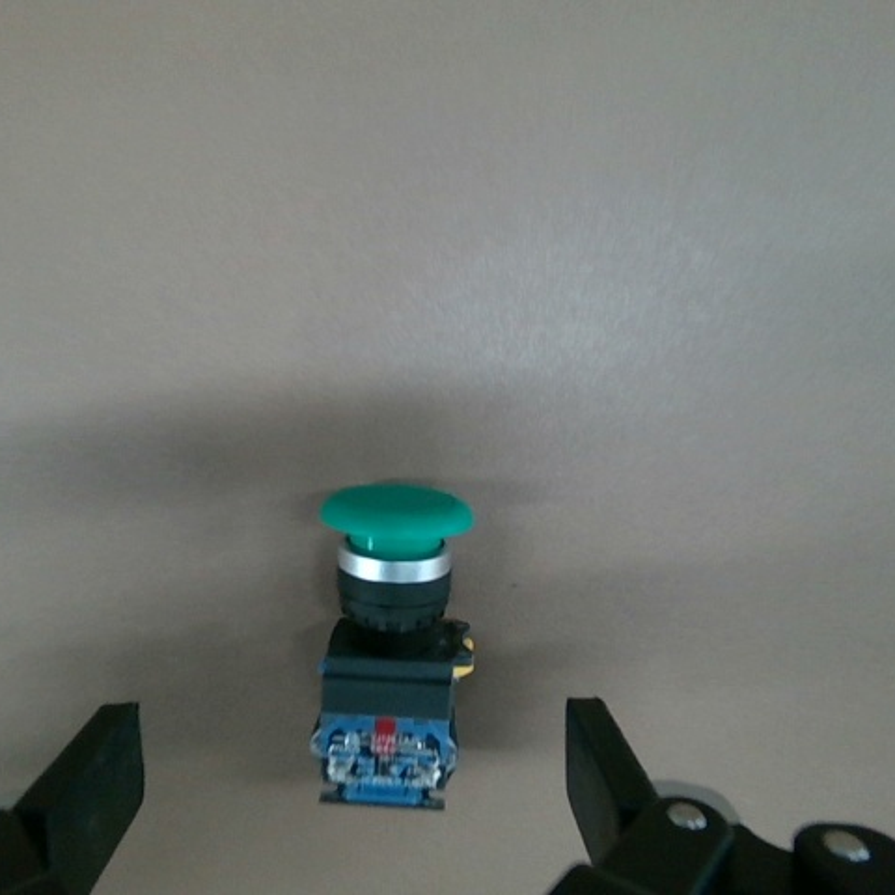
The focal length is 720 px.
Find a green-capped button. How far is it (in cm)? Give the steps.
Position in the image: (386, 521)
Edges: (325, 522), (472, 522)
Span in the image = 472 − 325 = 147 px
Physical span ≈ 3.6 cm
Distance from the camera = focal length × physical span ÷ span in the image = 720 × 3.6 ÷ 147 = 17.6 cm
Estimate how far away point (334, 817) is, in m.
0.208
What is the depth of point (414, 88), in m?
0.185
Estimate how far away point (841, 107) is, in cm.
18.2
